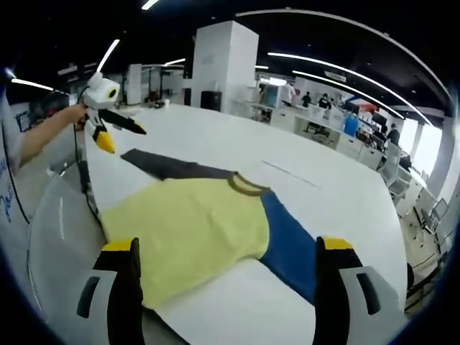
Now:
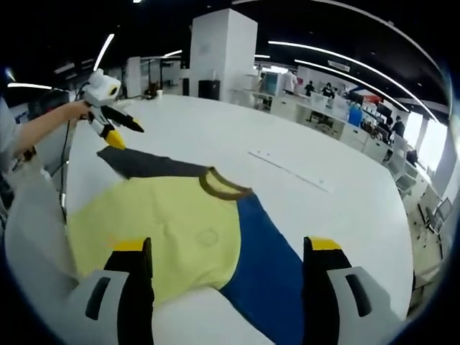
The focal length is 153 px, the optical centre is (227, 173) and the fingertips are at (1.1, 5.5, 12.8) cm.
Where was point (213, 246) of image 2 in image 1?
[248, 229]
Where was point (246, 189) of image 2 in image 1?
[266, 188]
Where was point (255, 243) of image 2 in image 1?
[279, 226]
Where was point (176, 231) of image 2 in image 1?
[217, 220]
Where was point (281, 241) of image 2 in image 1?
[298, 225]
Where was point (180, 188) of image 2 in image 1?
[213, 187]
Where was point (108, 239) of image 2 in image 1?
[152, 229]
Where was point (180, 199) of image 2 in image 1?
[215, 196]
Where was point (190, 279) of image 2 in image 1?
[236, 253]
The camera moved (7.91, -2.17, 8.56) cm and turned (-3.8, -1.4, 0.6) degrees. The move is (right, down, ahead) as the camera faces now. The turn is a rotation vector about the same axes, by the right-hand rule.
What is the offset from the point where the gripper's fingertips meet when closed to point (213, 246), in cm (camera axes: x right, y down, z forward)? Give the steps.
In image 1: (248, 229)
Lens distortion: too large to triangulate
Estimated depth ≈ 22.9 cm
Right of the camera ≈ -2.2 cm
Down from the camera ≈ 12.1 cm
Offset = (right, down, depth) − fingertips = (-2.2, 12.1, 22.9) − (1.1, 5.5, 12.8) = (-3.3, 6.6, 10.1) cm
Between the fingers? no
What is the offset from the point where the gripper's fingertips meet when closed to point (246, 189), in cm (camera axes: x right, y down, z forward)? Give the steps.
In image 1: (266, 188)
Lens distortion: small
Without the rotation = (266, 188) rotated by (3.8, 1.4, -0.6) degrees = (270, 177)
Disparity in x = 270 − 246 = 24 px
Pixels from centre = 270 − 227 = 43 px
Depth = (focal length × move right − pixels from centre × move ahead) / disparity = (153 × 7.91 − 43 × 8.56) / 24 = (1210.23 − 368.08) / 24 = 842.15 / 24 = 35.1 cm
Right of the camera = (x − centre x) × depth / focal length = (246 − 227) × 35.1 / 153 = 4.4 cm
Down from the camera = (y − centre y) × depth / focal length = (189 − 173) × 35.1 / 153 = 3.7 cm
Offset = (right, down, depth) − fingertips = (4.4, 3.7, 35.1) − (1.1, 5.5, 12.8) = (3.3, -1.8, 22.3) cm
Between the fingers? no
